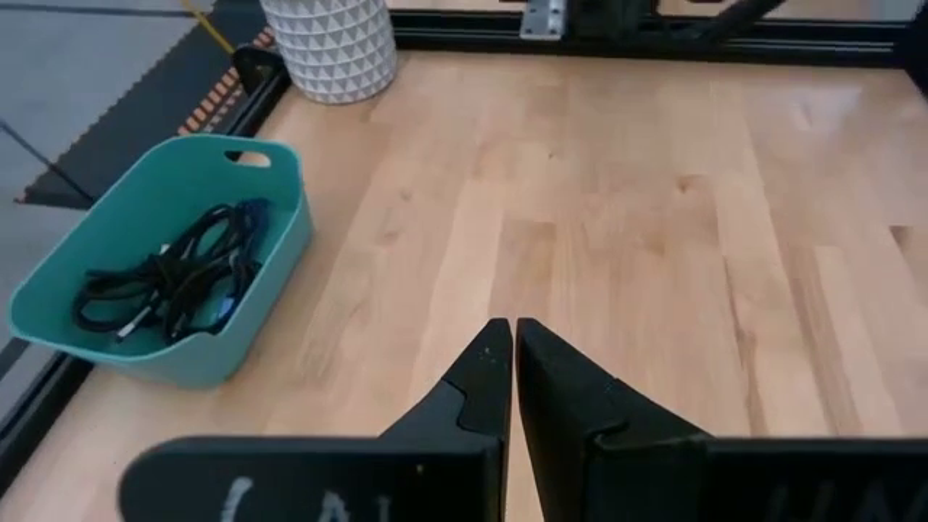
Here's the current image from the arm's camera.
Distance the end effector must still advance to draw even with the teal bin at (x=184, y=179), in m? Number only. 0.322
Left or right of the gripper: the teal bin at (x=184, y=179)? left
